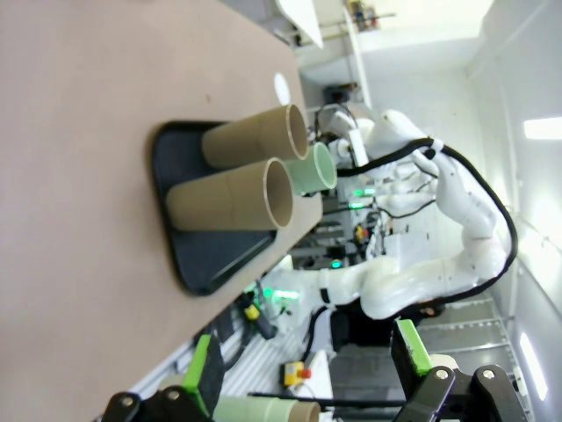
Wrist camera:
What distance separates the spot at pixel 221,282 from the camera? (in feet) 1.7 ft
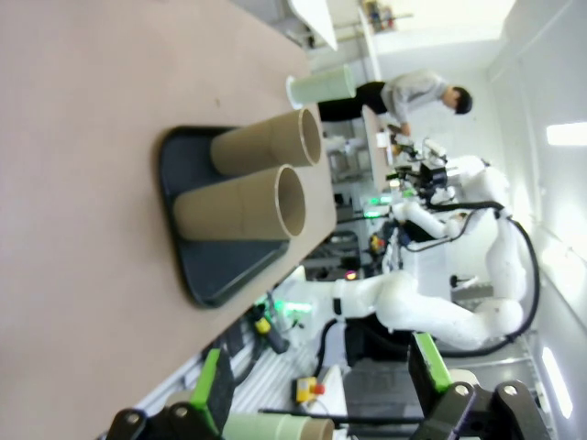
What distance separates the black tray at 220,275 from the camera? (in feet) 1.7 ft
